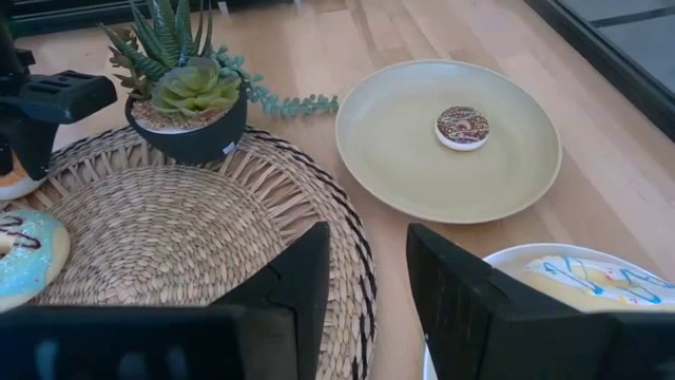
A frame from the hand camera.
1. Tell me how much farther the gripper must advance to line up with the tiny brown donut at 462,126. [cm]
~22.3 centimeters.
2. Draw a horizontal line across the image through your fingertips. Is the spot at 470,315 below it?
Yes.
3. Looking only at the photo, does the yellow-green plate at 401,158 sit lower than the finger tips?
No.
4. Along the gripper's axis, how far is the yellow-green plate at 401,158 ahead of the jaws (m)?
~0.211 meters.
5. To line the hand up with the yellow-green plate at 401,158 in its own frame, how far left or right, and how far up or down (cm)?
Right 4.9 centimeters, down 3.0 centimeters.
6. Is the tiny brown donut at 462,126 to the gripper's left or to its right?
Right.
